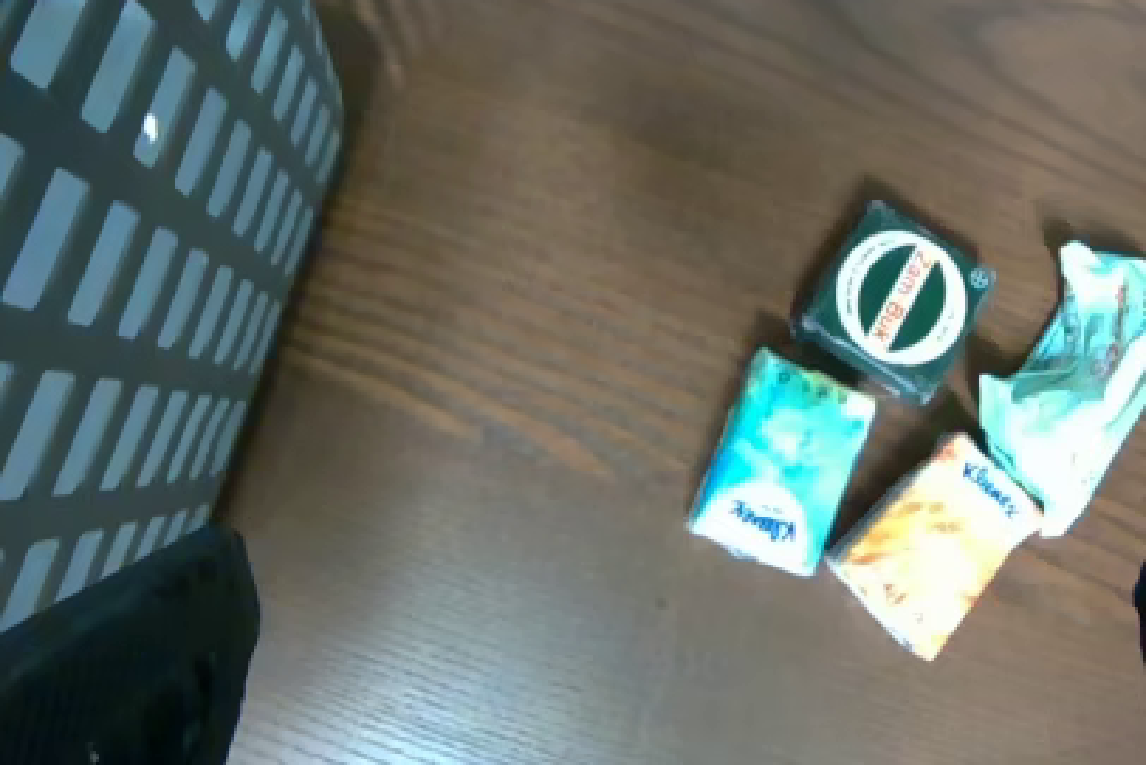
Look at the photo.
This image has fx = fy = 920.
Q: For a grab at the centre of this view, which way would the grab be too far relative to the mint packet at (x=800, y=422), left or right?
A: left
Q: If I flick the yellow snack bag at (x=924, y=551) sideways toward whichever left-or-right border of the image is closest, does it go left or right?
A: right
